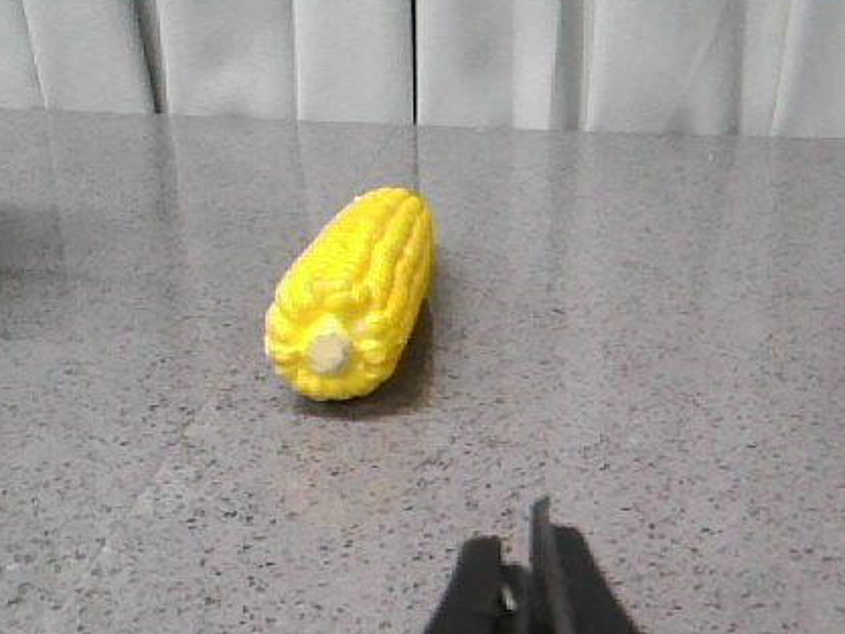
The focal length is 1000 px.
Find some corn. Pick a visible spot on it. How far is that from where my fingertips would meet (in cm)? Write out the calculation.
Where the fingertips would meet: at (531, 610), depth ≈ 11.7 cm
Corn: at (343, 310), depth ≈ 32.6 cm
Ahead = object depth − fingertip depth = 32.6 − 11.7 = 20.9 cm
Right of the fingertips ≈ -5.6 cm
Down from the fingertips ≈ -4.1 cm
Straight-line distance = √(ahead² + right² + down²) = √(20.9² + (-5.6)² + (-4.1)²) = 22.0 cm
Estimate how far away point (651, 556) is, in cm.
27.4
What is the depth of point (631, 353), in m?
0.393
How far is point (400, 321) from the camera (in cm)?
33.9
